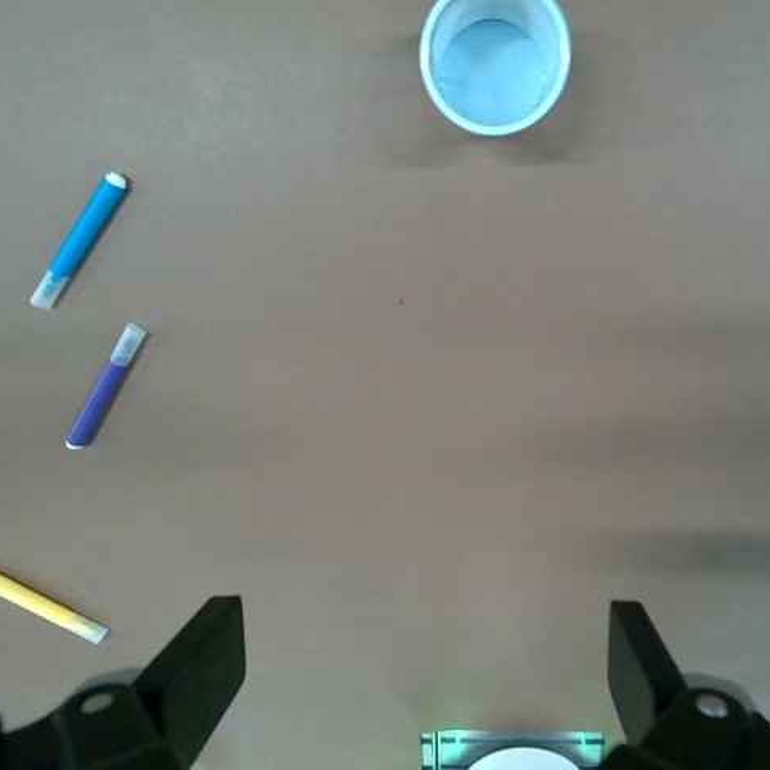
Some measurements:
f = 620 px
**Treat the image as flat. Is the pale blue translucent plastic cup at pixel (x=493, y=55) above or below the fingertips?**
above

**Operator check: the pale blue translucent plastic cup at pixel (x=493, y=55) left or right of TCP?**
right

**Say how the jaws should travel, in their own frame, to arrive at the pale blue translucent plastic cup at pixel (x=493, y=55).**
right 28 mm, up 269 mm, forward 324 mm

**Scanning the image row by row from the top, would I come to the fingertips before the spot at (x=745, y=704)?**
yes

